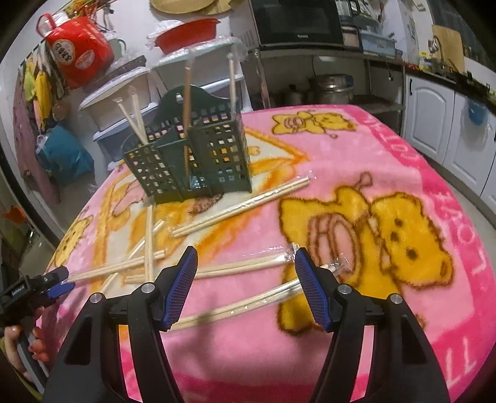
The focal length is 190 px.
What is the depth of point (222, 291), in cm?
16.6
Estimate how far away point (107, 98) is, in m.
0.517
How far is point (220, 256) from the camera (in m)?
0.197
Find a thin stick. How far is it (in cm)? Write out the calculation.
Location: (281, 191)
Opposite edges: (172, 236), (309, 179)
Span in pixels = sqrt((309 - 172)^2 + (236 - 179)^2) = 148 px
Physical span: about 19.7 cm
Distance = focal length * physical span / span in pixels = 190 * 19.7 / 148 = 25.3 cm
